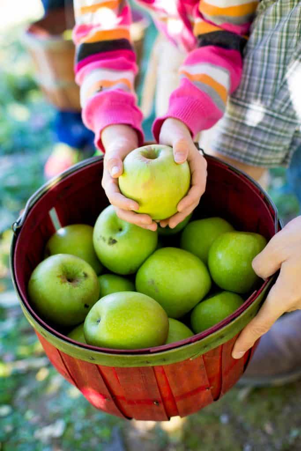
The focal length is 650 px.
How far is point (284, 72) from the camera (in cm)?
73.6
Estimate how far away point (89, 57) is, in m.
0.792
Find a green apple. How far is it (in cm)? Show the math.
Pixel: (126, 322)
Edges: (84, 323), (167, 321)
Span in the image = sqrt((167 - 84)**2 + (323 - 321)**2) = 83 px
True span ~ 8.0 cm
Distance from the camera = focal length * true span / span in the image = 650 * 8.0 / 83 = 62.7 cm
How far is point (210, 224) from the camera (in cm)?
75.0
